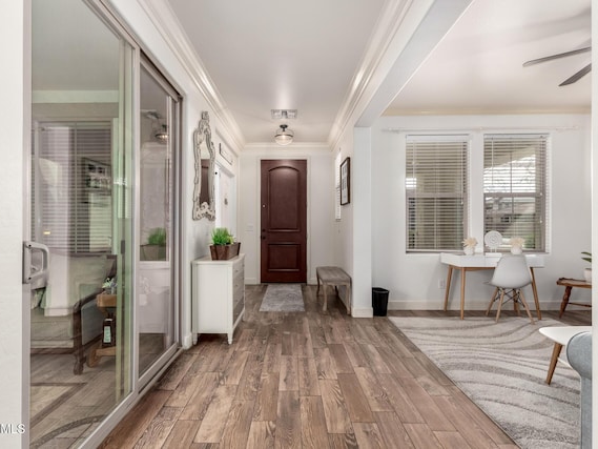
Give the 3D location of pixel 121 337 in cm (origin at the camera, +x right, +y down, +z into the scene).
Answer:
(-103, 65, 193)

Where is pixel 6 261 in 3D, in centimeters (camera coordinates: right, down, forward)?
(-81, 10, 92)

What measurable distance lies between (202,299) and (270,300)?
1.98 metres

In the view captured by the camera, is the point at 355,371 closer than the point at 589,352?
No

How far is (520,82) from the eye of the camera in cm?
379

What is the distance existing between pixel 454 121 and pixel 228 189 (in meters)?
3.59

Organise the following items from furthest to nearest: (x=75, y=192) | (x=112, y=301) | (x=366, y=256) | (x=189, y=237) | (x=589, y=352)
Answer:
(x=366, y=256) > (x=189, y=237) > (x=112, y=301) > (x=75, y=192) > (x=589, y=352)

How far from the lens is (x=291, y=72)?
339 cm

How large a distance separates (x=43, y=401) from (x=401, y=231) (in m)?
4.12

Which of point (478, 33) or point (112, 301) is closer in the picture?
point (112, 301)

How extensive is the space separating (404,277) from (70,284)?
399cm

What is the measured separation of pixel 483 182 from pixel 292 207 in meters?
3.12

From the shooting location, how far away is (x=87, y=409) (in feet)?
5.28

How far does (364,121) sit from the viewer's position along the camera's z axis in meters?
3.96

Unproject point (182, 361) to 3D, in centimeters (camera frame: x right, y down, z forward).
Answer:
(-95, 111, 274)

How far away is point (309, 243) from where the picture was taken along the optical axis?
6.34 m

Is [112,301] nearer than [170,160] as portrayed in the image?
Yes

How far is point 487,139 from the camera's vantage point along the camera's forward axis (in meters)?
4.65

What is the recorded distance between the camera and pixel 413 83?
378 cm

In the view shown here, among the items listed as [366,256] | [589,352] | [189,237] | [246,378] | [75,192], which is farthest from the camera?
[366,256]

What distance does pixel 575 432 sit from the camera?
6.10ft

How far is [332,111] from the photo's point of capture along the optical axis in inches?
181

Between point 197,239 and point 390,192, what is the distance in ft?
8.63
